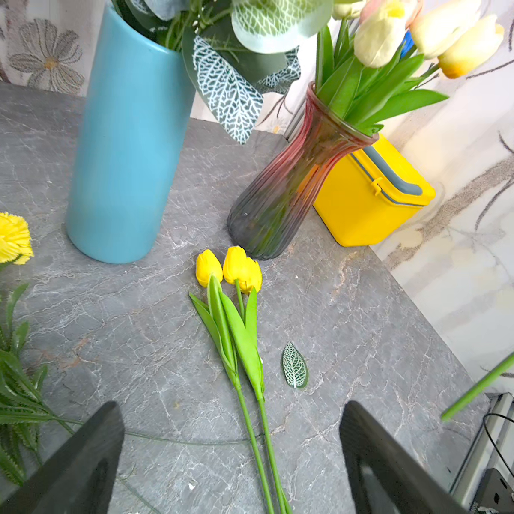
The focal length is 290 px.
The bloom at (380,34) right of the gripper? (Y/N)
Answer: Y
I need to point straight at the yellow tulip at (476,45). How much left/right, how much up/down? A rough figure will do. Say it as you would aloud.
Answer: right: twenty centimetres and up: twelve centimetres
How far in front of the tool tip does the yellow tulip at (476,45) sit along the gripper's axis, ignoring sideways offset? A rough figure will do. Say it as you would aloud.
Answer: twenty-one centimetres
